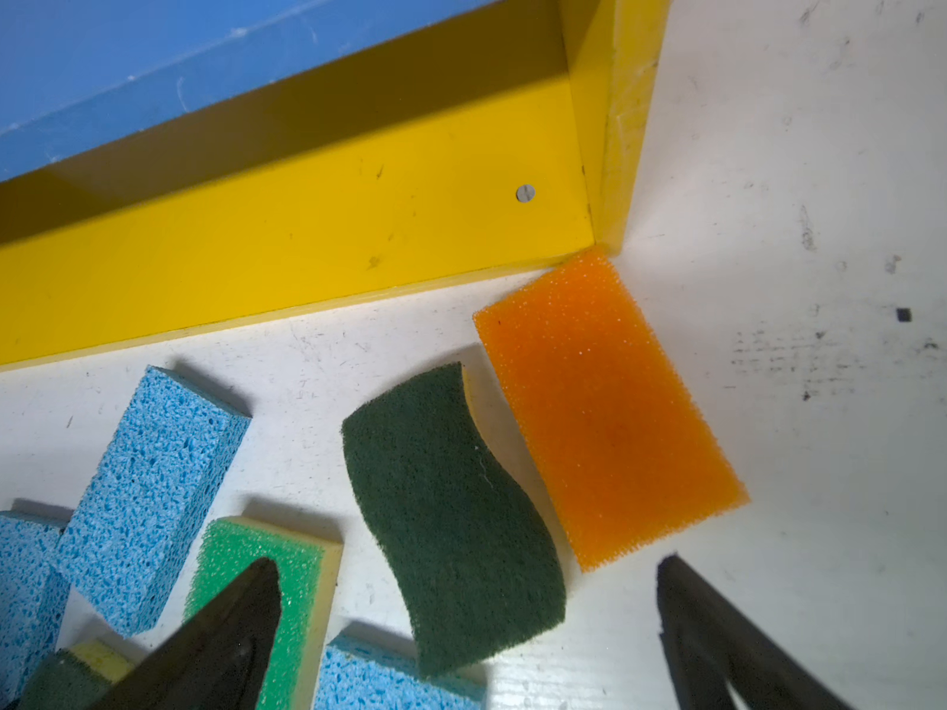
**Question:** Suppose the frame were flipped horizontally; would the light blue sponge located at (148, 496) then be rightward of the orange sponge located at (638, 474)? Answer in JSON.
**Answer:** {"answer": "yes"}

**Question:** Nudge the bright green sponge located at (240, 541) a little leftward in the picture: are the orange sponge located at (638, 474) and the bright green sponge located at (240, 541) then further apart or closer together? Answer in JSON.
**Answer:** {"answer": "further apart"}

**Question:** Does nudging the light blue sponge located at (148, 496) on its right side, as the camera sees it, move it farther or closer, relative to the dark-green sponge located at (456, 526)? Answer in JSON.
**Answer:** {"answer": "farther"}

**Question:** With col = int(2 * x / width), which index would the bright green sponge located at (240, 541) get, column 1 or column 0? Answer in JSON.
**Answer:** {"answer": "column 0"}

